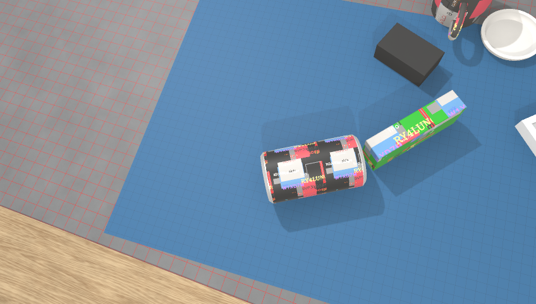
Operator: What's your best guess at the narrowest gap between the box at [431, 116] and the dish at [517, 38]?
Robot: 108mm
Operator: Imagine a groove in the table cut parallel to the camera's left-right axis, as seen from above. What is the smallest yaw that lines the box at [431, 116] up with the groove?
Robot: 30°
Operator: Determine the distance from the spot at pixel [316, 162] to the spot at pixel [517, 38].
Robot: 358mm
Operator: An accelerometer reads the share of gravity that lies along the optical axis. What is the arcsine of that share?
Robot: 70°
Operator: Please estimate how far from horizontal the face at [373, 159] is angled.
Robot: 90°
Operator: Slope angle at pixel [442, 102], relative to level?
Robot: 0°
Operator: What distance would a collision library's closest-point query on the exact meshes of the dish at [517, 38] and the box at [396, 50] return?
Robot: 67mm
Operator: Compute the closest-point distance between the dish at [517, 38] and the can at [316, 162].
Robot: 239mm
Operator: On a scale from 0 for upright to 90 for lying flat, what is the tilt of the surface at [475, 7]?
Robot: 1°
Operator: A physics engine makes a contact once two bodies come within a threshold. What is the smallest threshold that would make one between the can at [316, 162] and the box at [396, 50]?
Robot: 129mm
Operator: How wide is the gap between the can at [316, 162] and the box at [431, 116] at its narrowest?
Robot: 9mm
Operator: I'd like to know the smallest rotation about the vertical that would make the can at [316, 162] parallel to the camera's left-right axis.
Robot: 10°
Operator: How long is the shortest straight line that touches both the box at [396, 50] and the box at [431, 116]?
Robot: 40mm
